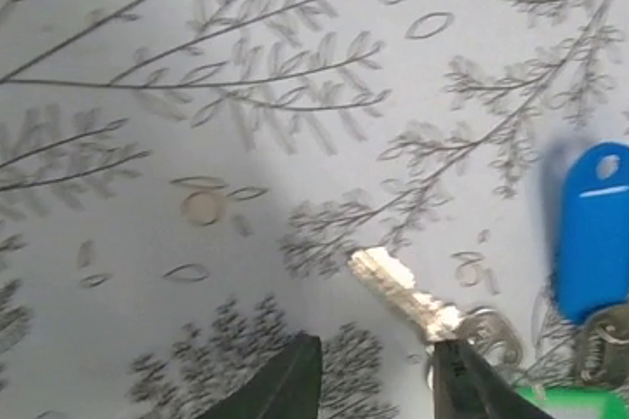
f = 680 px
### To make the centring error on the blue-tagged key at (603, 186) worse, should the camera be rotated left or right?
Left.

### Reading the picture downward from its upper edge, which comes last, the blue-tagged key at (603, 186) or the silver key at (619, 338)?
The silver key.

### Would you need to subtract from the silver key at (619, 338)'s x-coordinate to reach the centre's x?
Yes.

